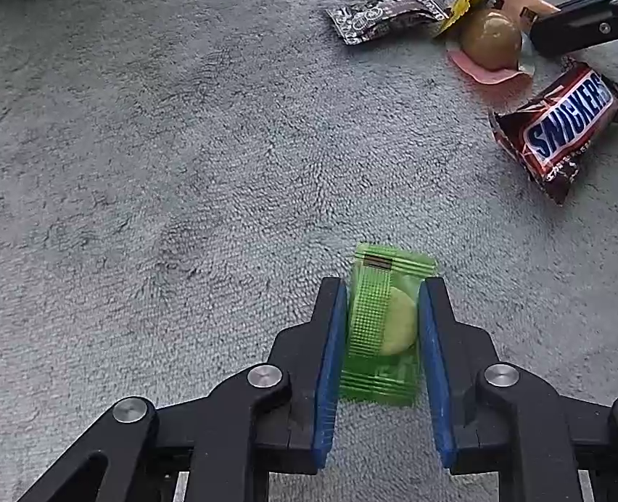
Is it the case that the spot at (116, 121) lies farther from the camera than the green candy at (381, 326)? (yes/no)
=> yes
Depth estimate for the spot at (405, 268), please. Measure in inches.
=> 5.1in
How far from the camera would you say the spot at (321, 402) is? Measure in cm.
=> 7.9cm
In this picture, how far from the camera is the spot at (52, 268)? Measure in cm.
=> 13.4cm
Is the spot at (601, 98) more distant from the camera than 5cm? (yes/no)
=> yes
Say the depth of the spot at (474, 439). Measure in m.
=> 0.067m
